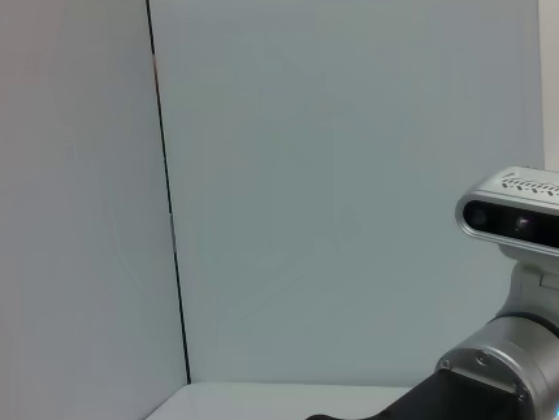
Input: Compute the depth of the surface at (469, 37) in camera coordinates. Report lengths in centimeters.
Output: 80.1 centimeters
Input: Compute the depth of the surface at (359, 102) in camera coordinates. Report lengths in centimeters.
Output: 83.9 centimeters
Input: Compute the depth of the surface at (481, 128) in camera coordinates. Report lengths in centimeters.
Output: 81.2 centimeters
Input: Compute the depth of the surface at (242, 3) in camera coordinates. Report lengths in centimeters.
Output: 85.6 centimeters
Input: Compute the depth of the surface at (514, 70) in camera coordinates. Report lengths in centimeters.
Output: 79.6 centimeters
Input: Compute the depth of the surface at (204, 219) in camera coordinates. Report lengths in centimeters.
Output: 90.8 centimeters
